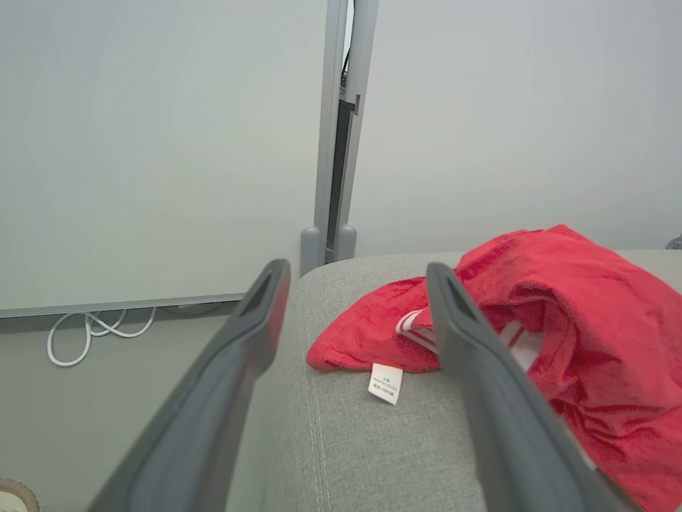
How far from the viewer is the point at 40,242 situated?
62.2cm

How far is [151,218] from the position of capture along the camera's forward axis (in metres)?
0.643

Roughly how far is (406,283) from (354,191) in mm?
369

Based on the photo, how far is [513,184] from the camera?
763 millimetres

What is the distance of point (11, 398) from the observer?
61.5 centimetres

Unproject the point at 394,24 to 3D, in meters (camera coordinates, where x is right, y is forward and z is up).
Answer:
(0.085, 0.542, 0.370)

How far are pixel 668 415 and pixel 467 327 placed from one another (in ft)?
0.712

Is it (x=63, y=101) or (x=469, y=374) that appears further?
(x=63, y=101)

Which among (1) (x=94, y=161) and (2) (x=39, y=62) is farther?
(1) (x=94, y=161)

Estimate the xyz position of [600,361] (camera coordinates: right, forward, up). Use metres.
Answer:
(0.149, 0.188, -0.061)

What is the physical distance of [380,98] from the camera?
605 mm

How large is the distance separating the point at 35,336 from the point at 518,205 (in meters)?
1.094

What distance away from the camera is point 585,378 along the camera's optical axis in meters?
0.196

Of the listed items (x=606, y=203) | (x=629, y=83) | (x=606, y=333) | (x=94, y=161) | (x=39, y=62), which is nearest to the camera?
(x=606, y=333)

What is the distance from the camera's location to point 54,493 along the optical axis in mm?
503

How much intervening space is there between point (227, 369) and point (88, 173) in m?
0.655

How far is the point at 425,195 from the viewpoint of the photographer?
739 millimetres

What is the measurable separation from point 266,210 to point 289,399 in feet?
1.444

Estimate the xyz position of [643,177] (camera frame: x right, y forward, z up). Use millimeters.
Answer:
(771, 821, 201)

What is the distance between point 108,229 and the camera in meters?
0.635

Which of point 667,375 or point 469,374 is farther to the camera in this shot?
point 667,375

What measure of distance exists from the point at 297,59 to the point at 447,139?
31.6cm

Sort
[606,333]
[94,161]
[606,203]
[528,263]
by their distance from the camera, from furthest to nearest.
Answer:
[606,203], [94,161], [528,263], [606,333]
